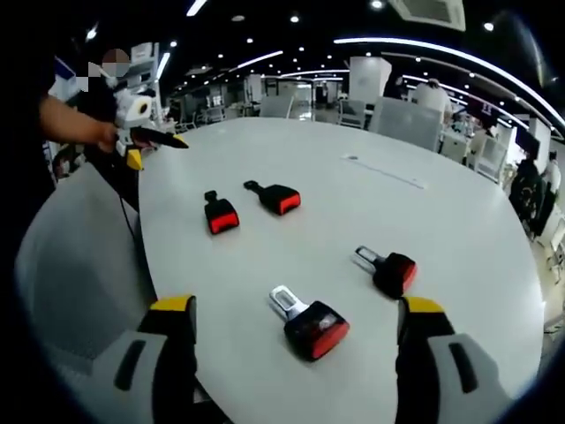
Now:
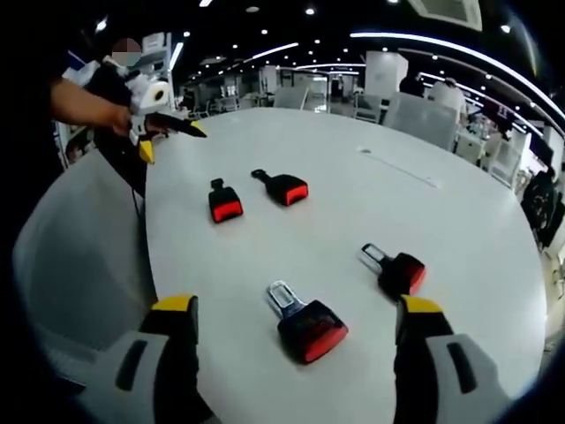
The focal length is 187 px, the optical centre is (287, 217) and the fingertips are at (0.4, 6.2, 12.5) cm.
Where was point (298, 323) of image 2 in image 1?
[302, 323]
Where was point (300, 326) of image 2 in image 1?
[305, 326]
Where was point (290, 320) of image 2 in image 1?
[295, 321]
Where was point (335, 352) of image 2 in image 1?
[338, 349]
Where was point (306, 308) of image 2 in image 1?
[309, 309]
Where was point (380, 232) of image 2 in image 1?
[370, 235]
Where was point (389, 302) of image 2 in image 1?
[386, 299]
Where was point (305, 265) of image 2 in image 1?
[302, 270]
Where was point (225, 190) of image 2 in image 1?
[220, 202]
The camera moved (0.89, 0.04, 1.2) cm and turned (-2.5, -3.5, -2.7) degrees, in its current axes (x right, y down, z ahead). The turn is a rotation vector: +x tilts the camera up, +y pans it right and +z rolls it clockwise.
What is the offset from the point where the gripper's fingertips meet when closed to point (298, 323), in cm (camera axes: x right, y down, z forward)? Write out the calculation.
In image 1: (302, 323)
Lens distortion: noticeable, but triangulation still works here
With the camera's turn undone = (302, 323) rotated by (2.5, 3.5, 2.7) degrees = (308, 314)
Shift in x = 308 - 298 = 10 px
Pixels from centre = 308 - 287 = 21 px
Depth = (focal length * move right - pixels from centre * move ahead) / shift = (187 * 0.89 - 21 * 1.2) / 10 = (166.43 - 25.2) / 10 = 141.23 / 10 = 14.1 cm
Right of the camera ~ 0.9 cm
Down from the camera ~ 9.0 cm
Offset = (right, down, depth) - fingertips = (0.9, 9.0, 14.1) - (0.4, 6.2, 12.5) = (0.5, 2.8, 1.6) cm
Is that point where the fingertips would close? no
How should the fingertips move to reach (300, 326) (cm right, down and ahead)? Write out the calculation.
In image 1: (305, 326)
Lens distortion: noticeable, but triangulation still works here
With the camera's turn undone = (305, 326) rotated by (2.5, 3.5, 2.7) degrees = (311, 317)
Shift in x = 311 - 300 = 11 px
Pixels from centre = 311 - 287 = 24 px
Depth = (focal length * move right - pixels from centre * move ahead) / shift = (187 * 0.89 - 24 * 1.2) / 11 = (166.43 - 28.8) / 11 = 137.63 / 11 = 12.5 cm
Right of the camera ~ 1.0 cm
Down from the camera ~ 8.3 cm
Offset = (right, down, depth) - fingertips = (1.0, 8.3, 12.5) - (0.4, 6.2, 12.5) = (0.6, 2.1, 0.0) cm
Is that point where the fingertips would close? no
